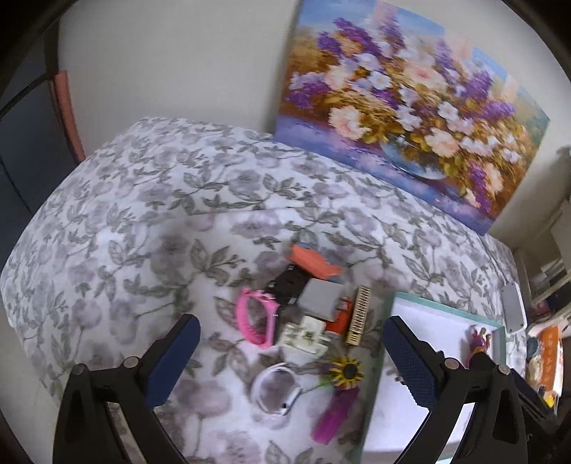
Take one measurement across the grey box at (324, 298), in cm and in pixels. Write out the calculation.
Real size ≈ 4.5 cm
Edge pixels: (302, 290), (338, 304)
Apparent size = √((338 - 302)² + (304 - 290)²) = 39 px
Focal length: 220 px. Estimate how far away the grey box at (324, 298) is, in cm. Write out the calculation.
Depth = focal length · real size / apparent size = 220 · 4.5 / 39 = 25.4 cm
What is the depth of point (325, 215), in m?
0.340
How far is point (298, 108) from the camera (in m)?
0.394
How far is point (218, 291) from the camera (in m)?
0.262
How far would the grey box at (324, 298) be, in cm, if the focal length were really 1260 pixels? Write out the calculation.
Depth = focal length · real size / apparent size = 1260 · 4.5 / 39 = 145.4 cm
